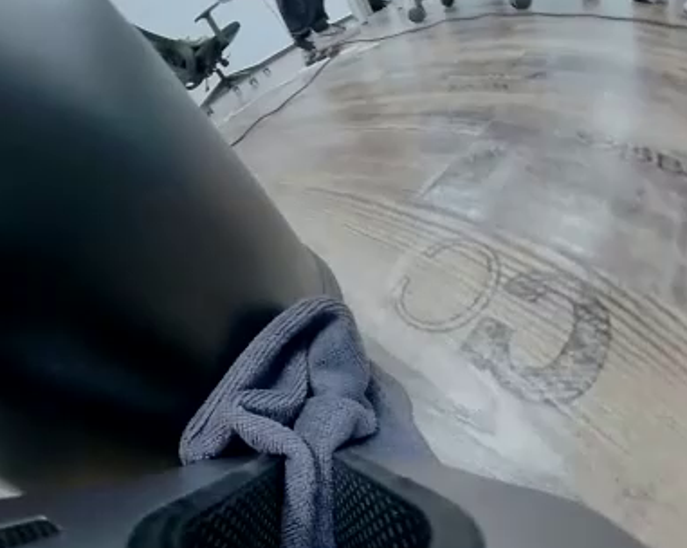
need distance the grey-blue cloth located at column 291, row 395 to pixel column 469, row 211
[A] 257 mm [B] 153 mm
B
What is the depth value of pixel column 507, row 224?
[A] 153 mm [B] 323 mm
A
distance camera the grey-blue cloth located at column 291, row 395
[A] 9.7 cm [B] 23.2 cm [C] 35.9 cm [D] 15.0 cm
A
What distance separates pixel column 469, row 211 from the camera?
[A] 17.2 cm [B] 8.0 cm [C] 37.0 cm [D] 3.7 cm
A
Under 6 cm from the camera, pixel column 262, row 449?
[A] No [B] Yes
A
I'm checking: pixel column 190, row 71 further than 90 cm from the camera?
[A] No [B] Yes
B
